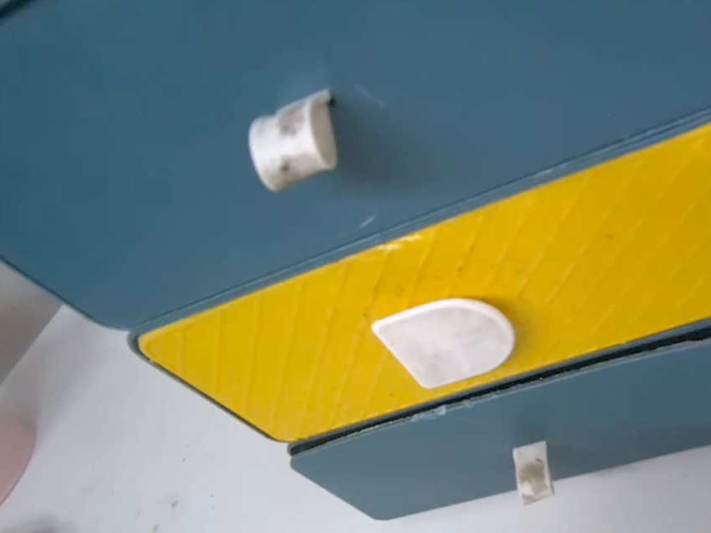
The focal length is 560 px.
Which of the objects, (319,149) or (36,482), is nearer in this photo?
(319,149)

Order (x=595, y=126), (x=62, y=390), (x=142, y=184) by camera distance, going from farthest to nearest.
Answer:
(x=62, y=390), (x=142, y=184), (x=595, y=126)

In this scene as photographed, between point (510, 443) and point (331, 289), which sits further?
point (510, 443)

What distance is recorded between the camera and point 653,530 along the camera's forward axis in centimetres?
19.5

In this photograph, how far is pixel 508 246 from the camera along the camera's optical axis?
0.146 meters

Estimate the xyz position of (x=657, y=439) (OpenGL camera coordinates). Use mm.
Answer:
(121, -65, -200)

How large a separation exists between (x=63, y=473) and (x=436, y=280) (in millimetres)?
389

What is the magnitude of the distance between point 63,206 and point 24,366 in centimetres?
48.6

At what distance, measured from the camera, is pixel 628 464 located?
217 millimetres

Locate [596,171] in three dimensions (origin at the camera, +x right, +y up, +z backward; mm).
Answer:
(58, 22, -127)

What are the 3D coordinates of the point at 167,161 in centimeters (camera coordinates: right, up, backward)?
(-3.9, 2.1, -14.5)

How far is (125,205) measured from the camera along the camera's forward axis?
0.155 m

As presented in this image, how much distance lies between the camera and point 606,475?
22.1cm

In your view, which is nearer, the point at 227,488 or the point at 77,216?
the point at 77,216

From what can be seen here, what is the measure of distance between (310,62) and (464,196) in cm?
4.3

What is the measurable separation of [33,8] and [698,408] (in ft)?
0.693

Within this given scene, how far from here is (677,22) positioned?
0.334ft

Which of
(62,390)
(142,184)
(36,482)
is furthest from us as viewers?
(62,390)

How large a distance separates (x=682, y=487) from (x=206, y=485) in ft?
0.902

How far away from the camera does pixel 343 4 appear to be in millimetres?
114

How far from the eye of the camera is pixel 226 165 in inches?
5.62

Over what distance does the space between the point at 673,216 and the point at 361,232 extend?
8.1cm

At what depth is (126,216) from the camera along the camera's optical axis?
0.158 meters
